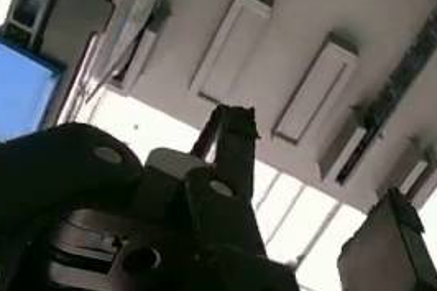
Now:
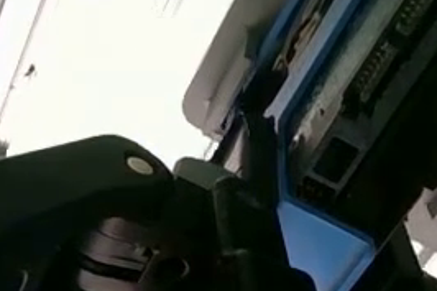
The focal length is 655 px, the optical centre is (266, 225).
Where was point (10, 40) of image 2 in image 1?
out of view
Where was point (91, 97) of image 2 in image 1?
out of view
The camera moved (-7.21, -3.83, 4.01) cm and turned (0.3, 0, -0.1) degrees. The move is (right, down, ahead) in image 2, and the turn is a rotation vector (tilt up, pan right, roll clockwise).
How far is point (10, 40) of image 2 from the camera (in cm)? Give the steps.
Match in image 1: out of view, so can't triangulate
Depth ≈ 26.9 cm
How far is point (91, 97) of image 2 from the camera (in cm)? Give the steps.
Match in image 1: out of view, so can't triangulate
Depth ≈ 28.2 cm
